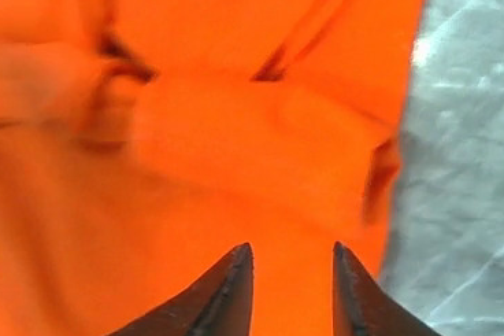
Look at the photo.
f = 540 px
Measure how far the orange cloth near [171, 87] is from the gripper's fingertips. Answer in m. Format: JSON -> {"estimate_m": 0.090}
